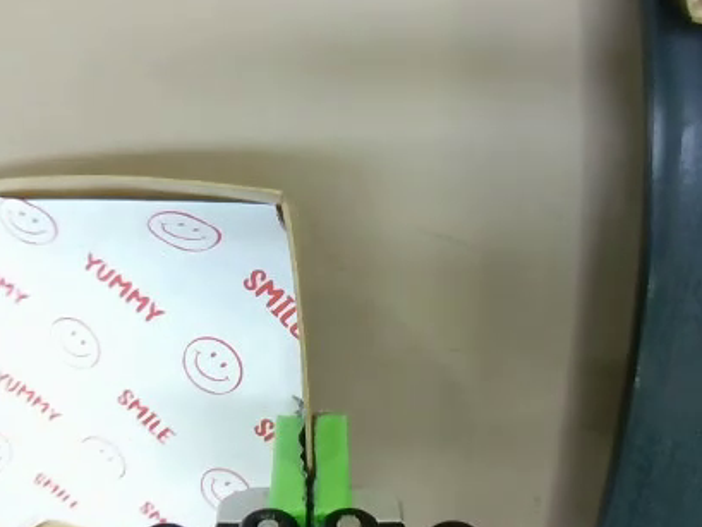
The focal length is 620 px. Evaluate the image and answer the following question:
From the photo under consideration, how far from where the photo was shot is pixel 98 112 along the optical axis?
169 mm

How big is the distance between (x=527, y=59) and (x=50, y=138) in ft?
0.461

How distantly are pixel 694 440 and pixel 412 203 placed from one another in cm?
12.4

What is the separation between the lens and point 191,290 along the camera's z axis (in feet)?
0.499

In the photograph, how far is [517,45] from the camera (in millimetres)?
159

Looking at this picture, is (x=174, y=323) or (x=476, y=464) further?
(x=476, y=464)

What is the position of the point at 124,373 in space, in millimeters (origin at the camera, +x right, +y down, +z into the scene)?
(-64, 31, 166)

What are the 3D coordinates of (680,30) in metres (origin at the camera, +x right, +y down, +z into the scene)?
(0.093, -0.065, 0.150)

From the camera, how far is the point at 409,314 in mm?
181

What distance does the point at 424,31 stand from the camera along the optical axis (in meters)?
0.160

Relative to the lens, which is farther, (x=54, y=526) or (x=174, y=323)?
(x=54, y=526)

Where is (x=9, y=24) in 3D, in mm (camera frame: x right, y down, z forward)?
(-103, -74, 161)

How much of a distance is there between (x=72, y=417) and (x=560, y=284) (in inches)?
6.08

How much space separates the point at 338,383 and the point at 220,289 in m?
0.055

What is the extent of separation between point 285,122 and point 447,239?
5.6 cm

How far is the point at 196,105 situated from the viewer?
0.550 ft

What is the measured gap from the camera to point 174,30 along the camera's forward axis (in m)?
0.162

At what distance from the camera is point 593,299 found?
178 millimetres

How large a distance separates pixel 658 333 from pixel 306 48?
0.132 m

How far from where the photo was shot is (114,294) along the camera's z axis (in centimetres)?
15.7
